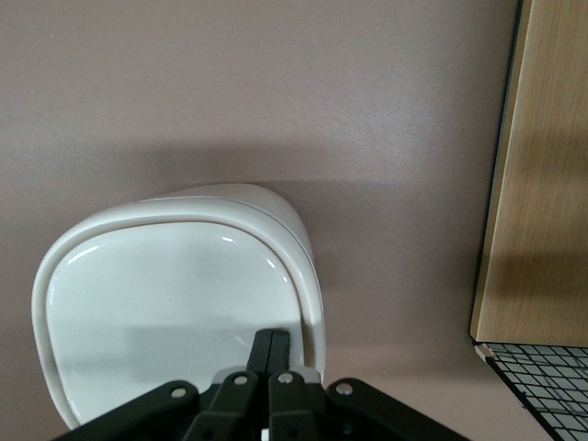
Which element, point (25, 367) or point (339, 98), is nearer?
point (339, 98)

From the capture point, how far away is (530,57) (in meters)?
0.239

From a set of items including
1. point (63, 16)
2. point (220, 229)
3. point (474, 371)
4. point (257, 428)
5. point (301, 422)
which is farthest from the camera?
point (474, 371)

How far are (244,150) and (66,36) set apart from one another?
6.04 inches

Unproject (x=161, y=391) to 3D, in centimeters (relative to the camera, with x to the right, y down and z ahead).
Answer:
(-3.9, 4.9, 10.1)

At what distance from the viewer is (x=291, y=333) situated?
0.155 metres

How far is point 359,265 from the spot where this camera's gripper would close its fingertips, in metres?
0.149

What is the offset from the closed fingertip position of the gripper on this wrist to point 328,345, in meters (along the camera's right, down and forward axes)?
(0.036, 0.055, 0.151)

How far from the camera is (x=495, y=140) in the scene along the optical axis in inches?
10.50

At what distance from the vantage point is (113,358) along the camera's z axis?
158 millimetres

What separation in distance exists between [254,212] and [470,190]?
0.196m

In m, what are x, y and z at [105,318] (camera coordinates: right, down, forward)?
(-0.085, 0.043, 0.154)

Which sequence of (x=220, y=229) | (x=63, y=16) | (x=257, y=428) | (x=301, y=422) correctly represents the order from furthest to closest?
(x=63, y=16) > (x=220, y=229) > (x=257, y=428) > (x=301, y=422)

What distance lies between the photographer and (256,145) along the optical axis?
272 mm

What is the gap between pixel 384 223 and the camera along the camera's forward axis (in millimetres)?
282

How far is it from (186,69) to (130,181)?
0.097m

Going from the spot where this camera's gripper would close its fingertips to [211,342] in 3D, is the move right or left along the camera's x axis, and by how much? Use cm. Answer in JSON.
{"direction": "left", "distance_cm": 2.8}

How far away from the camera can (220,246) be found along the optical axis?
148 millimetres

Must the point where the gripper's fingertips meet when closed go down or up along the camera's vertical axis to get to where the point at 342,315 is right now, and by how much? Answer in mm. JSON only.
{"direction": "down", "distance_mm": 27}

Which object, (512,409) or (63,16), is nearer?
(63,16)

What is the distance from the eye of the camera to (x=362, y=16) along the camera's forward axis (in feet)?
0.824

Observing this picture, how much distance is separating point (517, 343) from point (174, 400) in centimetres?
28.6

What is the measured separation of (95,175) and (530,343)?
0.374 m

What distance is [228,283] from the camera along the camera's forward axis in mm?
151

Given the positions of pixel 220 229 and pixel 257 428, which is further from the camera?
pixel 220 229

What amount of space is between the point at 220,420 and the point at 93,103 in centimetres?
26.8

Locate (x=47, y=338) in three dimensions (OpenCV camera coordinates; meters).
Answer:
(-0.114, 0.053, 0.159)
